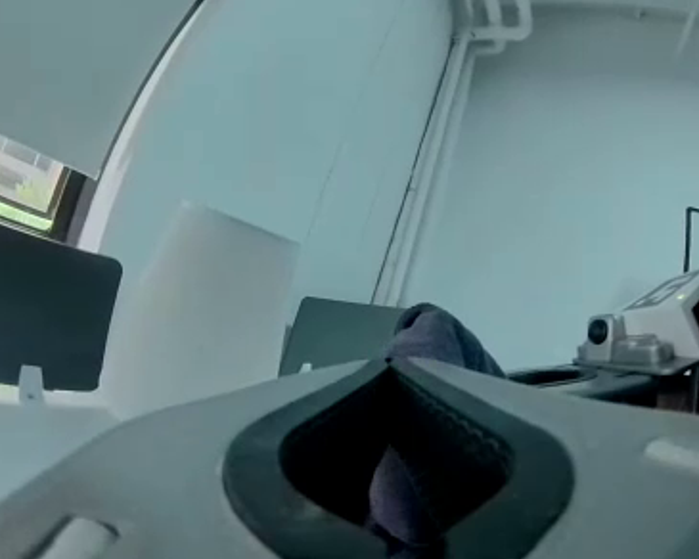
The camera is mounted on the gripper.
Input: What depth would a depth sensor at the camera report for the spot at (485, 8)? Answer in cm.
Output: 108.3
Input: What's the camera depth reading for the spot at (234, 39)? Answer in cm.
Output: 47.5
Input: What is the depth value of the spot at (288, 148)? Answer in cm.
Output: 70.9
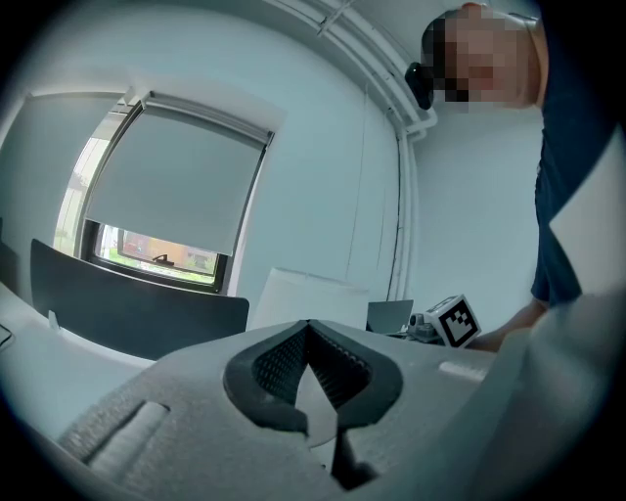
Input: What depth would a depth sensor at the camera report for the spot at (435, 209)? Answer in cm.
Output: 106.5
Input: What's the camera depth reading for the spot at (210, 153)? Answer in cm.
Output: 50.0
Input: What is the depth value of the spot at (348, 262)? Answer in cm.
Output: 76.3
